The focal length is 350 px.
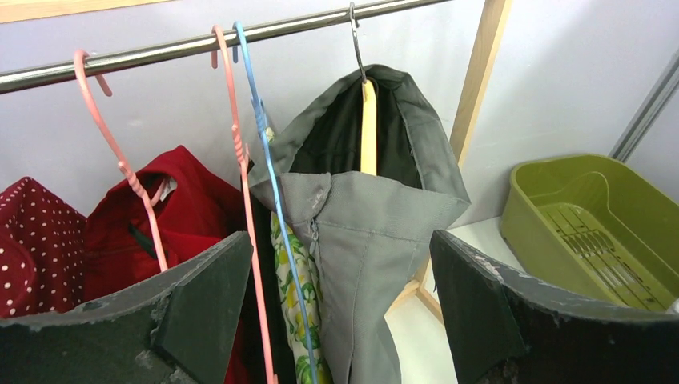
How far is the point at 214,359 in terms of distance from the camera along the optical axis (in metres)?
0.105

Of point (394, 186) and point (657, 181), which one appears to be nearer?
point (394, 186)

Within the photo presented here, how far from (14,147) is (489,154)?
75.6 cm

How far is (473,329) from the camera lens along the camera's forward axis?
0.327 feet

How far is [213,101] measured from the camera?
0.468 m

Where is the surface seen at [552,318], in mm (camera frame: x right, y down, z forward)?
(38, 23, 63)

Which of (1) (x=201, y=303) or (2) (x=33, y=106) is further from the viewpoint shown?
(2) (x=33, y=106)

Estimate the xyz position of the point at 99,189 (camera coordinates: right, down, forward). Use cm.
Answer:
(-35.5, -0.6, 49.5)

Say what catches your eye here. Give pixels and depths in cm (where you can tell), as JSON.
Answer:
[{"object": "floral garment", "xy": [292, 295], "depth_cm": 31.6}, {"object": "grey skirt", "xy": [376, 232], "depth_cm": 22.9}, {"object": "red garment", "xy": [176, 208], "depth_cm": 29.6}, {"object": "steel rail", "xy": [200, 44], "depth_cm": 22.1}, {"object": "pale wooden hanger", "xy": [369, 136]}]

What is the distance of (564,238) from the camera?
78.2 centimetres

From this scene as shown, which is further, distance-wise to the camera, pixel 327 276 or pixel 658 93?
pixel 658 93

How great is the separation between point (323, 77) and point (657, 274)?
77.1 cm

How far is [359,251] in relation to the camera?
22.7 centimetres

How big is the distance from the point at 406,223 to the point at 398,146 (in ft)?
0.512

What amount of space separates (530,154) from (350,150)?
0.548 meters

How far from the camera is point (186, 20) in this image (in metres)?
0.399

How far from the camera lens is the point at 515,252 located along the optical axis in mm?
777

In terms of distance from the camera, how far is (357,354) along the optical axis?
22.0cm
